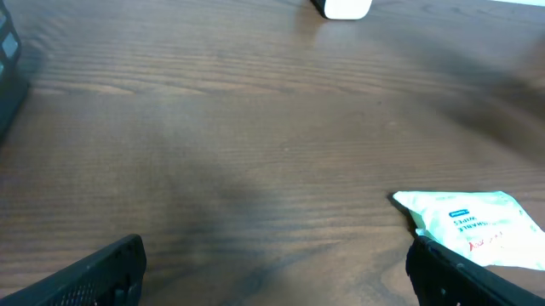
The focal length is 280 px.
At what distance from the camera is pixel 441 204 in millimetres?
235

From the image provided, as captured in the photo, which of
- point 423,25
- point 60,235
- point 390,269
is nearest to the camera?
point 60,235

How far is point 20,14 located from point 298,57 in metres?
0.325

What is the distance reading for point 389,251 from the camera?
0.744ft

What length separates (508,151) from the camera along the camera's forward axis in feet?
1.099

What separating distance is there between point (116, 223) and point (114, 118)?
0.339 feet

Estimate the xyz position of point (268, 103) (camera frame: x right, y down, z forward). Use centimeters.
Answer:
(-0.6, -5.5, 30.3)

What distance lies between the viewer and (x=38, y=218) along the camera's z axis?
0.621ft

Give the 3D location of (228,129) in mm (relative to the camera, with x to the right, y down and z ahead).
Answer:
(-45, -23, 270)

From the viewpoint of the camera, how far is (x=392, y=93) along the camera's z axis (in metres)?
0.360

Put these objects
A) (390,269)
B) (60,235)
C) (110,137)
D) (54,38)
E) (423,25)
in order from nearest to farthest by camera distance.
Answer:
(60,235), (390,269), (110,137), (54,38), (423,25)

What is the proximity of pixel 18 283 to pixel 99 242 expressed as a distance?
4.5cm

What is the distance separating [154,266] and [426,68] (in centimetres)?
43.7

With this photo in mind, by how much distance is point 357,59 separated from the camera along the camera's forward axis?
394 mm

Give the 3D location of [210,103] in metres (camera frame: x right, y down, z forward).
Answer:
(-0.066, -0.052, 0.286)

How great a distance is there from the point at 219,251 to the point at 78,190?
0.115 meters

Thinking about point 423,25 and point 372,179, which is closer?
point 372,179

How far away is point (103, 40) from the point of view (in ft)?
1.023

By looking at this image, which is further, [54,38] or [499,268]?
[54,38]

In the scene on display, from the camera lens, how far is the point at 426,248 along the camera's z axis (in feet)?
0.276

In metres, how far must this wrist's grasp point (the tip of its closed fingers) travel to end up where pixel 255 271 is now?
0.115

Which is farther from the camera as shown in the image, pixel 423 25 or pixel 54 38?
pixel 423 25

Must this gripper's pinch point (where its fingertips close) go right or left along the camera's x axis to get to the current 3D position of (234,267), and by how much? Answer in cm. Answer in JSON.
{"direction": "left", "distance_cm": 2.7}

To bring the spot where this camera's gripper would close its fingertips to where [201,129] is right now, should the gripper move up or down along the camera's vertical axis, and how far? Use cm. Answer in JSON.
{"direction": "up", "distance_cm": 5.6}

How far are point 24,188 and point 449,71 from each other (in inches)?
20.76

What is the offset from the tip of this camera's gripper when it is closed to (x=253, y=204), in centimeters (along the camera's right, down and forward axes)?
(-1.6, 0.8, 13.3)

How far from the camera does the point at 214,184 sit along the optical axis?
232 mm
